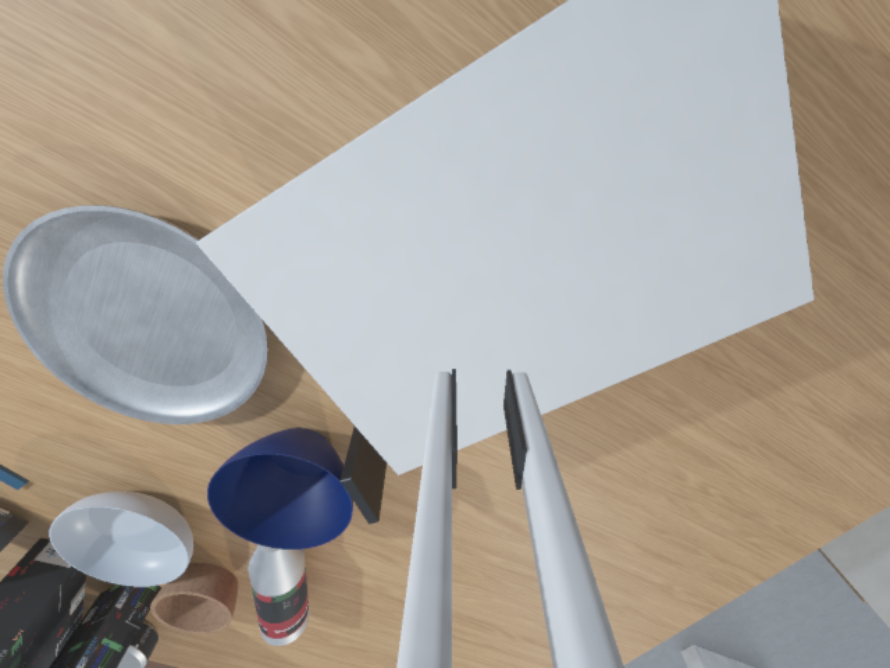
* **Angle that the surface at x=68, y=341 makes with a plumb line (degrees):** 72
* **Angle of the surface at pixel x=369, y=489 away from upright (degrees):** 0
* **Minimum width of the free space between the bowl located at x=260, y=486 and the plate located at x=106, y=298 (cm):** 3
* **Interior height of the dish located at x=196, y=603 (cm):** 3
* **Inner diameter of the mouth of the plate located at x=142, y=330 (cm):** 17
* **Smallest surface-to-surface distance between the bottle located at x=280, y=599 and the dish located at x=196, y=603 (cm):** 3
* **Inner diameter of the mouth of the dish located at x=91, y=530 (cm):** 12
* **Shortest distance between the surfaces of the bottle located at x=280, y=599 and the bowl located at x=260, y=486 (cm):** 3
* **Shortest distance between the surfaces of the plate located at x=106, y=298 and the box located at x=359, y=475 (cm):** 9
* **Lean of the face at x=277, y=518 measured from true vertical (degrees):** 24
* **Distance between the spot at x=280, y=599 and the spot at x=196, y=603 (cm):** 16
